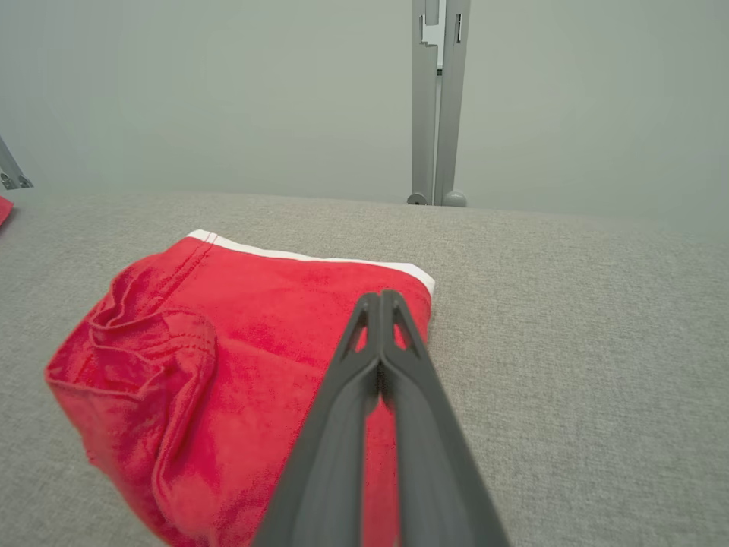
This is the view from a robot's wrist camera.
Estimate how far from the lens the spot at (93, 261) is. 31.2 centimeters.
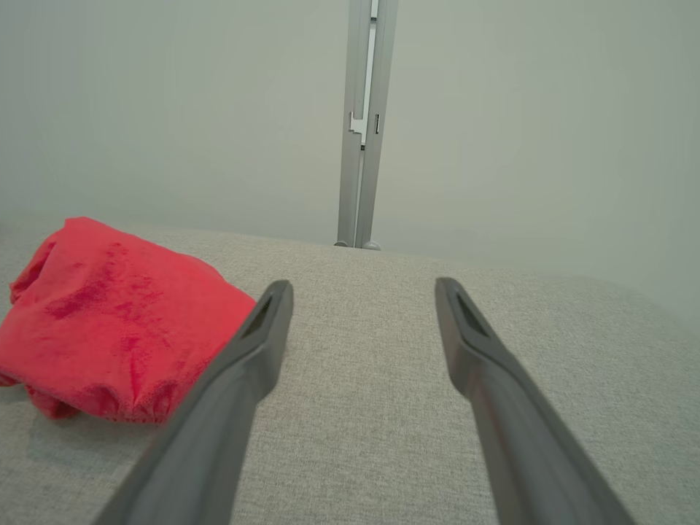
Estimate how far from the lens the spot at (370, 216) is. 77.2 centimeters.
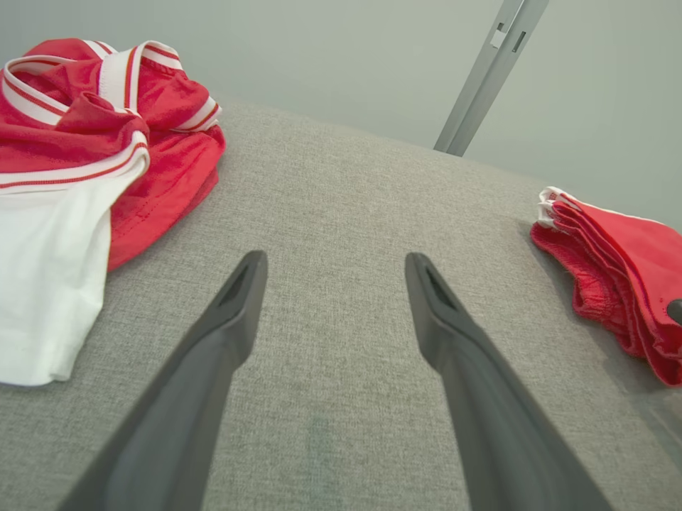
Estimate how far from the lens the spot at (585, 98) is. 68.0 centimeters.
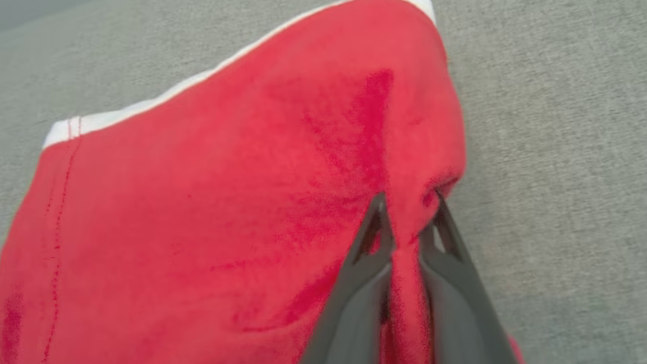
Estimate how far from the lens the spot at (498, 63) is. 17.1 centimeters.
